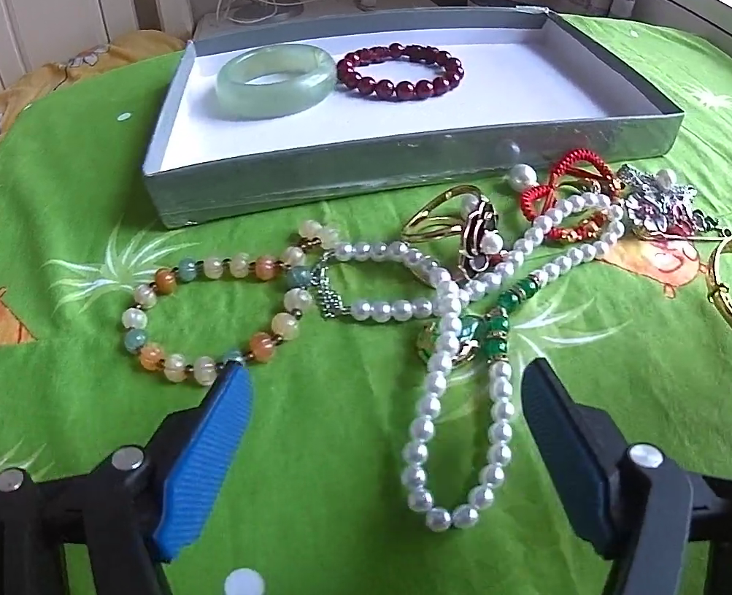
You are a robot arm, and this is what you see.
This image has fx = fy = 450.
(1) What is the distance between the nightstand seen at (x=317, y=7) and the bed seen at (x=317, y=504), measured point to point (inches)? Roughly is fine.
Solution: around 37 inches
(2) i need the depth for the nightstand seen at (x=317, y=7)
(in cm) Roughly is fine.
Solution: around 79 centimeters
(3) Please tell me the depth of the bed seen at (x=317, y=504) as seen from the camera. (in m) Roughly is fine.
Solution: around 0.13 meters
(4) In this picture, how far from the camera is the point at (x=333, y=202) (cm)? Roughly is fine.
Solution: around 20 centimeters
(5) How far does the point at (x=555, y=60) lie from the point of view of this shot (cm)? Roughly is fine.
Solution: around 30 centimeters
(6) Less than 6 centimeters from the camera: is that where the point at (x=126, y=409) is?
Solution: no
